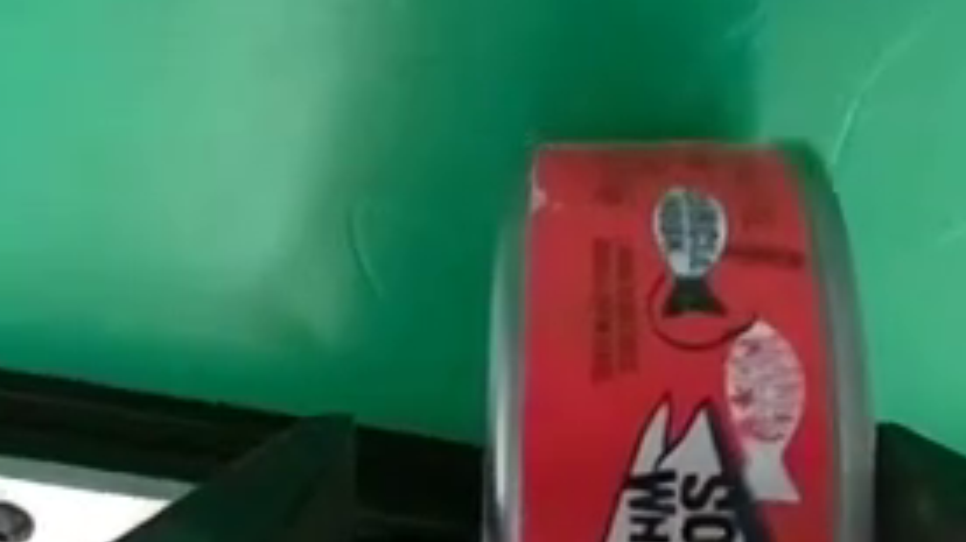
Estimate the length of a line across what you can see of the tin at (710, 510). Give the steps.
True span ≈ 3.0 cm
Opposite edges: (488, 510), (869, 510)
Span in pixels = 869 - 488 = 381 px
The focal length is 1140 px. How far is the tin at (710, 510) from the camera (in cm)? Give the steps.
Depth = focal length · true span / span in pixels = 1140 · 3.0 / 381 = 9.0 cm
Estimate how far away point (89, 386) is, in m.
0.17
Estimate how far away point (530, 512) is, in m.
0.09
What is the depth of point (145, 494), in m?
0.16
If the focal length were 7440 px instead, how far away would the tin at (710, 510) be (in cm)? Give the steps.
Depth = focal length · true span / span in pixels = 7440 · 3.0 / 381 = 58.6 cm
